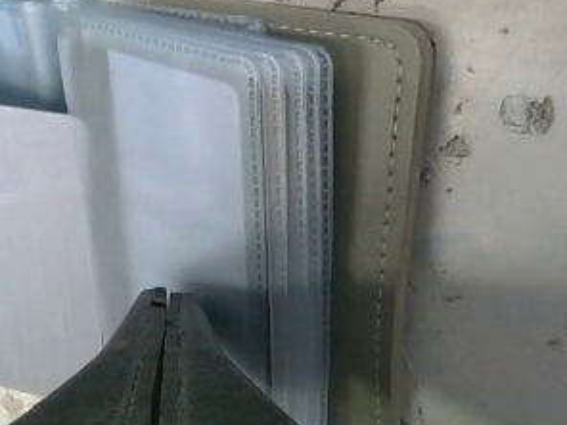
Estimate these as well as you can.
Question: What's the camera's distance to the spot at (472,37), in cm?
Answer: It's roughly 11.1 centimeters from the lens.

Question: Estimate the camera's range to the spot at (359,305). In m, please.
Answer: Approximately 0.137 meters.

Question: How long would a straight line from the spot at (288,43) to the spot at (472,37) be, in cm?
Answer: ~2.8 centimeters

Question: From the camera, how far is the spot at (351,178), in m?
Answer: About 0.129 meters.

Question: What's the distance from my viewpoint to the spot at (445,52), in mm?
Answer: Its depth is about 114 millimeters.

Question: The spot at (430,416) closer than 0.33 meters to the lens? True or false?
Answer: true

